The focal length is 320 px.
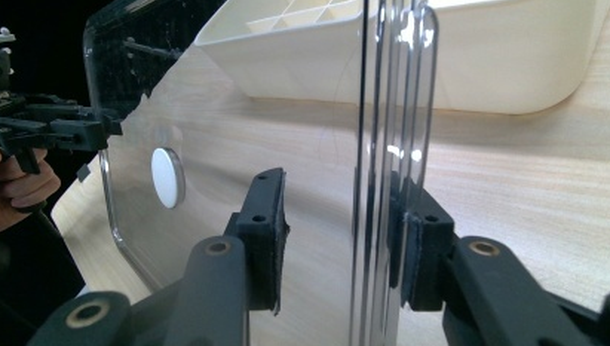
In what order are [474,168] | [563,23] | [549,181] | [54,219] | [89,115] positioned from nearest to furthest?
[563,23], [549,181], [474,168], [89,115], [54,219]

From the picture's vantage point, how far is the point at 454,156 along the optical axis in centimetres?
18.2

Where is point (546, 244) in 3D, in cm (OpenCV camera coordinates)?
(10.3, 3.0, 13.7)

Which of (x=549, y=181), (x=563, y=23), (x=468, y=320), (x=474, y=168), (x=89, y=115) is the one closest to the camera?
(x=468, y=320)

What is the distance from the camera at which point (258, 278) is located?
0.074 metres

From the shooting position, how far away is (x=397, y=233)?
0.080m

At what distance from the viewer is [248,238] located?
72 millimetres

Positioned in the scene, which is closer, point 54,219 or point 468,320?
point 468,320

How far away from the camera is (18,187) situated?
0.297 metres

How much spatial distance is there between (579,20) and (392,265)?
13.2 centimetres

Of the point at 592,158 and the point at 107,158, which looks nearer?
the point at 592,158

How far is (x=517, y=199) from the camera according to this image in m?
0.153

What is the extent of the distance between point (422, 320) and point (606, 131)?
0.122m

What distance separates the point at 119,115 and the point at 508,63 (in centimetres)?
30.5

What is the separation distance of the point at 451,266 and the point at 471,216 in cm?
10.2

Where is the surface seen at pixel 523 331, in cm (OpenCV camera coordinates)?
(3.3, 2.4, 4.9)

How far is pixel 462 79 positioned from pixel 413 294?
0.446 ft

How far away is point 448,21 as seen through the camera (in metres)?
0.145

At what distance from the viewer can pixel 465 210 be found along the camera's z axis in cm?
16.3

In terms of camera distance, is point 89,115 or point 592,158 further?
point 89,115

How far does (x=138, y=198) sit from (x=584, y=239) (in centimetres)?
31.4

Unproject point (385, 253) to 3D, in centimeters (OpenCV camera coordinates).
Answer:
(2.1, 2.1, 8.4)

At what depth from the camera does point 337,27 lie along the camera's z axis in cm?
19.3
